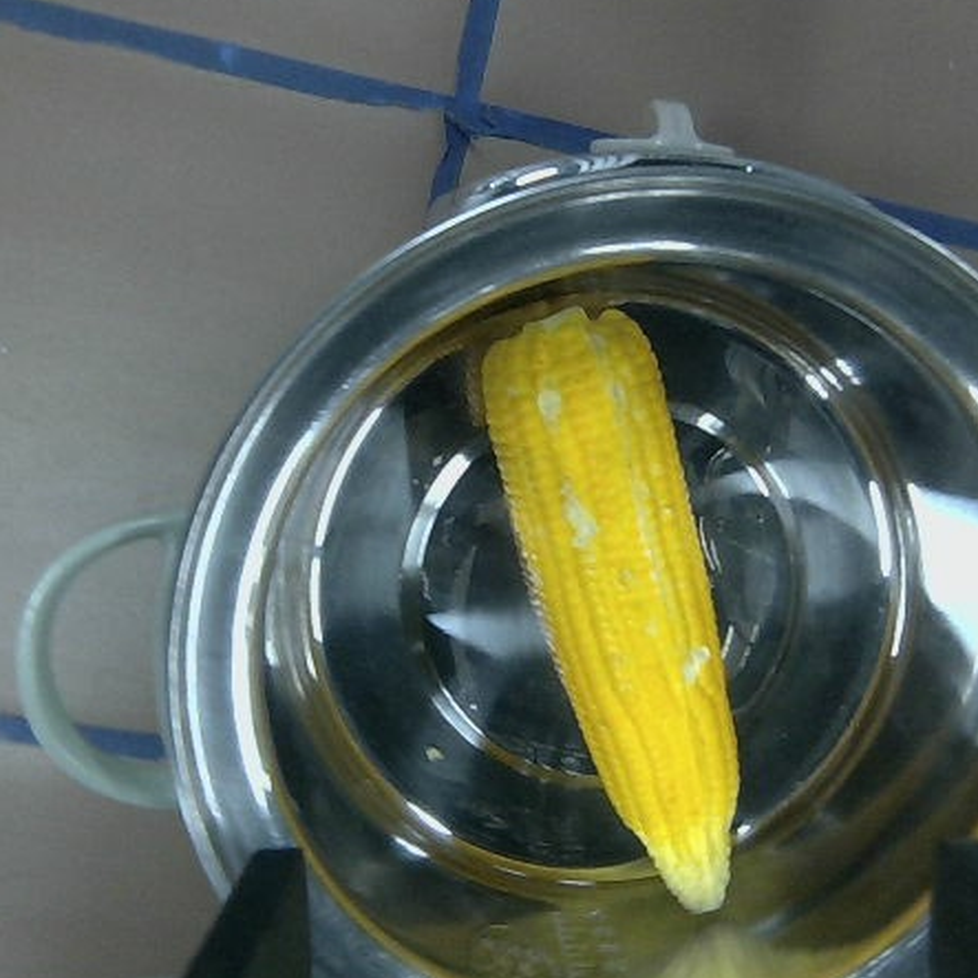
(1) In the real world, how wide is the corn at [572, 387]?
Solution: Roughly 0.048 m.
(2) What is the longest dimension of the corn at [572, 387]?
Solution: Roughly 0.185 m.
